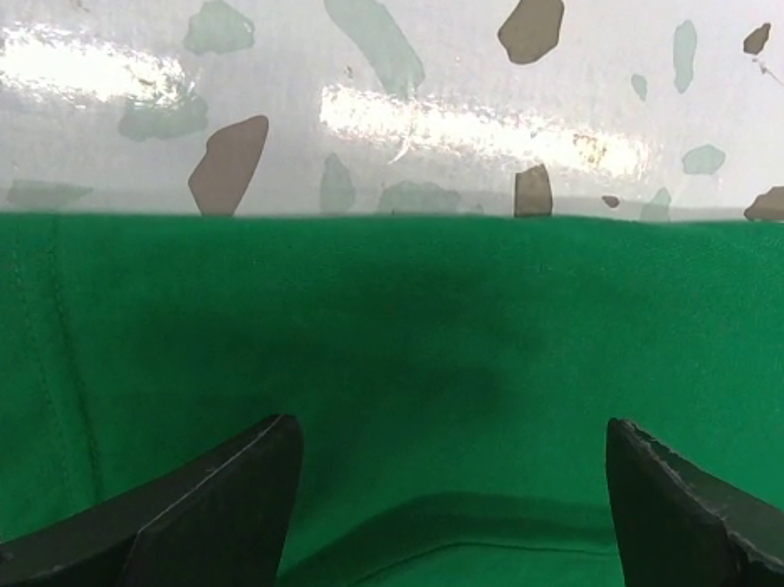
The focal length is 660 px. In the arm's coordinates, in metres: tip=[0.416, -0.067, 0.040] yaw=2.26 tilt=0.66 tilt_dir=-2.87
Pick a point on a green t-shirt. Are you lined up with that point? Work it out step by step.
Green t-shirt: at (494, 351)
Going straight down, the gripper lands at: (425, 392)
Gap right in the image ~ 0.018 m
Gap up in the image ~ 0.010 m
Image right, in the arm's axes = (cos(yaw), sin(yaw)) = (cos(2.26), sin(2.26)) = (-0.636, 0.772)
Image up, in the arm's axes = (-sin(yaw), cos(yaw)) = (-0.772, -0.636)
Move = gap right * image right + gap up * image up = 0.018 * (-0.636, 0.772) + 0.010 * (-0.772, -0.636) = (-0.019, 0.008) m
New position = tip + move = (0.416, -0.067) + (-0.019, 0.008) = (0.397, -0.059) m
Distance to move = sqrt((-0.019)**2 + 0.008**2) = 0.021 m
Lined up (within 0.02 m)? 0.021 >= 0.02, so no
